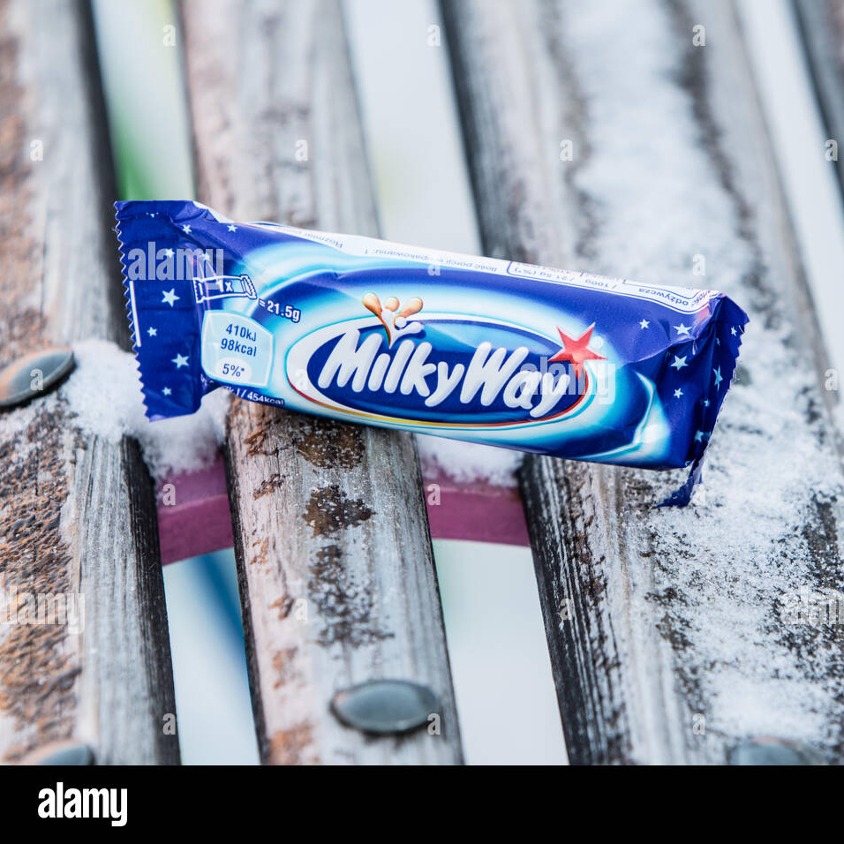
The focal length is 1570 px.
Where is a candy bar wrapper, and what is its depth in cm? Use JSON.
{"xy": [425, 339], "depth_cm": 31.5}
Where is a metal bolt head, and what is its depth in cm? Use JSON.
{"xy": [385, 706], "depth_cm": 29.6}
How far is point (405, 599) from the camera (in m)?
0.313
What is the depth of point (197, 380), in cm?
33.0
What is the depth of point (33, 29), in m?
0.407
